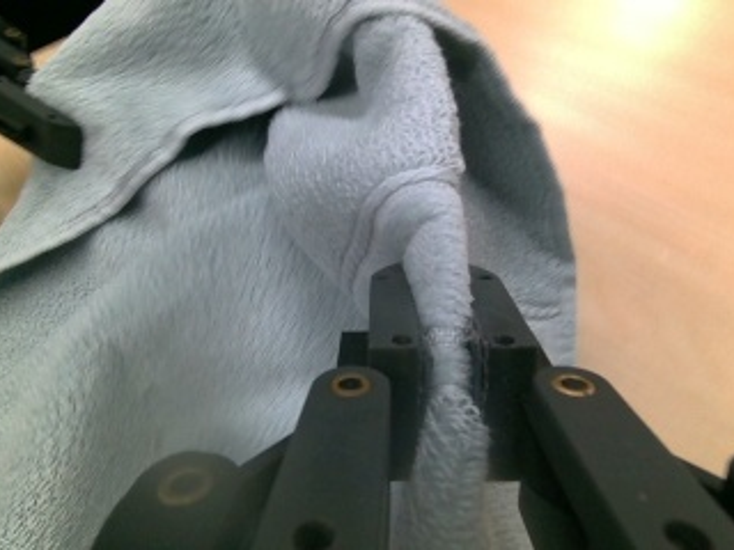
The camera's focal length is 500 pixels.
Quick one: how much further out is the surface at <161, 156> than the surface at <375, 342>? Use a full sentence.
The depth gap between the surface at <375, 342> and the farther surface at <161, 156> is 5.5 inches.
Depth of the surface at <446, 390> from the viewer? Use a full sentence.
In camera coordinates, the surface at <446, 390> has a depth of 3.2 inches.
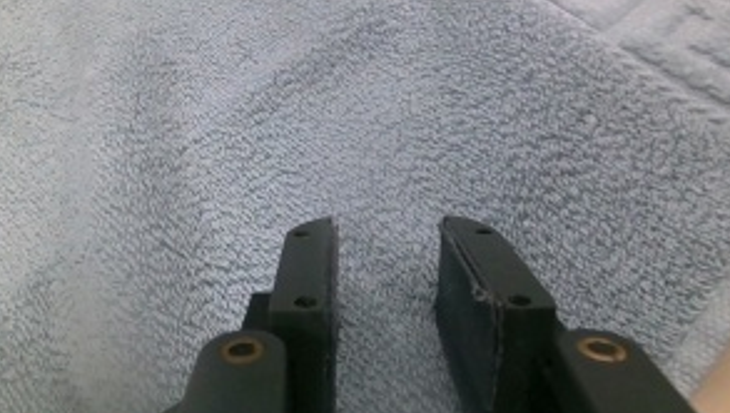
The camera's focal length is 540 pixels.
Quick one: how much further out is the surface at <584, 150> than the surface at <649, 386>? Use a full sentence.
The depth gap between the surface at <649, 386> and the farther surface at <584, 150> is 2.7 inches.
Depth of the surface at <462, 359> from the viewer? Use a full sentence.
In camera coordinates, the surface at <462, 359> has a depth of 3.5 inches.
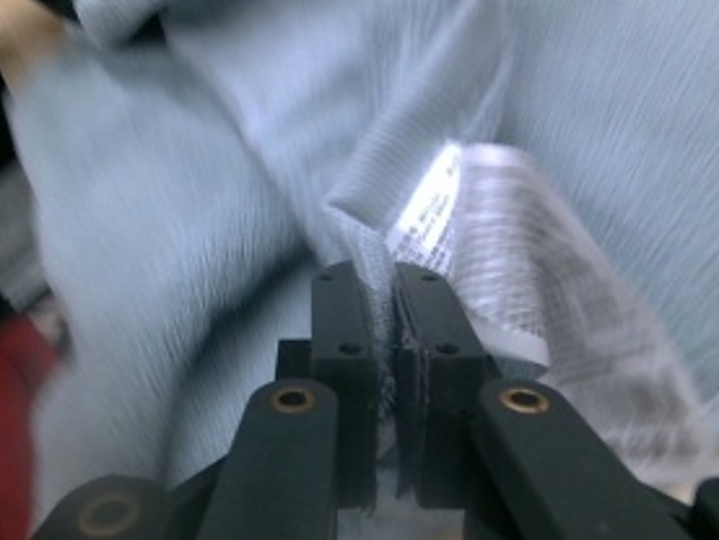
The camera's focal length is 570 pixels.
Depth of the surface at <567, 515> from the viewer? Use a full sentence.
In camera coordinates, the surface at <567, 515> has a depth of 2.2 inches.
